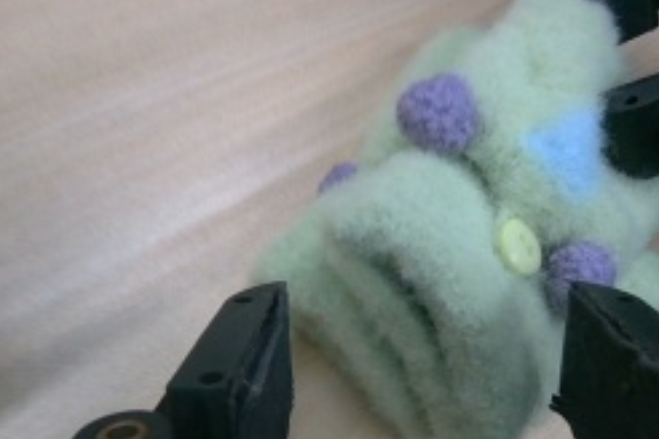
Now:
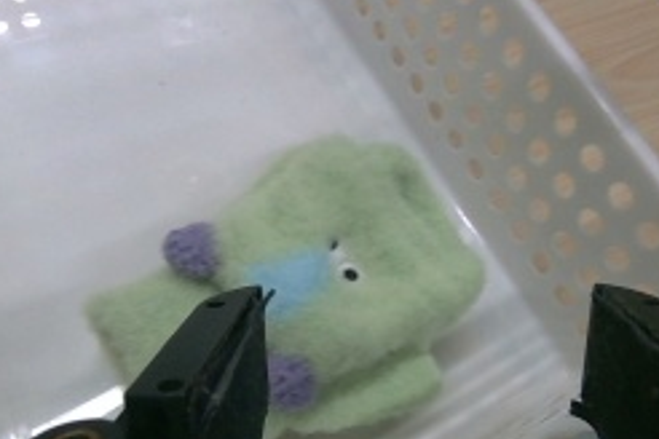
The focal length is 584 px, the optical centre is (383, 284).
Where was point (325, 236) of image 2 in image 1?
moved
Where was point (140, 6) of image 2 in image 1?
out of view
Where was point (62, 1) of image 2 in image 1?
out of view
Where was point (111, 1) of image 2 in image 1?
out of view
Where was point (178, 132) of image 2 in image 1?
out of view
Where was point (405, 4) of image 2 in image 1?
out of view
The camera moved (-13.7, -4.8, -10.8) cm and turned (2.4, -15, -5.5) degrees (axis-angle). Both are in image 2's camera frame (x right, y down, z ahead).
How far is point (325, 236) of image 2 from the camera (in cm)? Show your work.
Match in image 1: it moved, so can't triangulate
Depth ≈ 16.9 cm
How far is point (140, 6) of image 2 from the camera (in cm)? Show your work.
Match in image 1: out of view, so can't triangulate
Depth ≈ 24.3 cm
